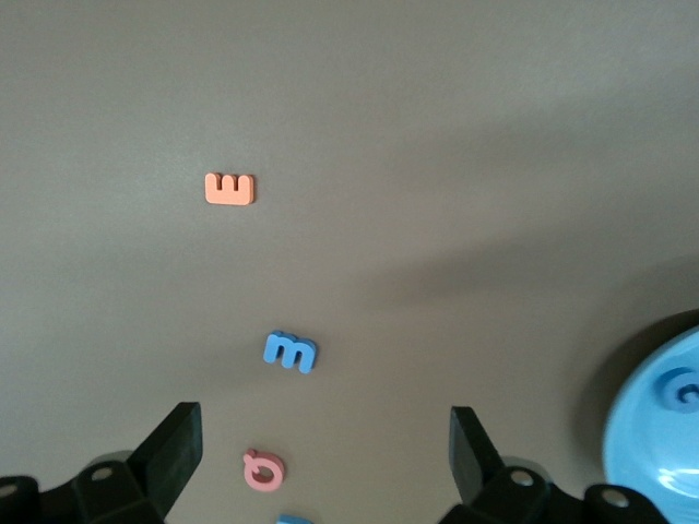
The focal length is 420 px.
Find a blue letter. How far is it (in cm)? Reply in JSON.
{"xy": [291, 350], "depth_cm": 31.5}
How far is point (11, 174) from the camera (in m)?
0.30
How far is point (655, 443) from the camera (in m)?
0.32
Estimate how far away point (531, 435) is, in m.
0.33
